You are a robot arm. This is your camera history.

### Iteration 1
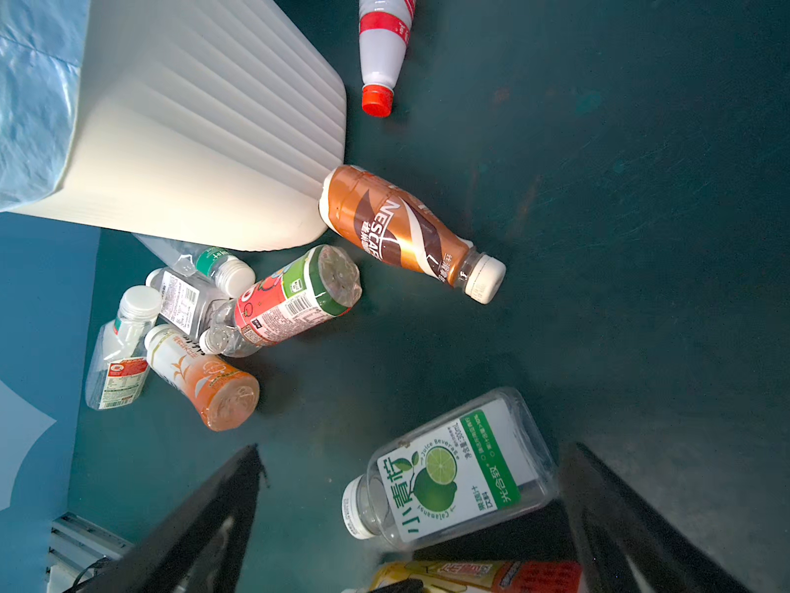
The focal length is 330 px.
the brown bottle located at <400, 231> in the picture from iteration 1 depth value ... 254 millimeters.

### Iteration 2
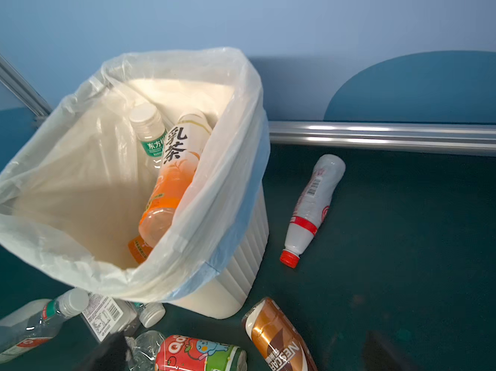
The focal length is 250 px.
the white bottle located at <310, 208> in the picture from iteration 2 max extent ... 207 millimeters.
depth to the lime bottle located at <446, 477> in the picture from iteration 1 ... 221 millimeters.
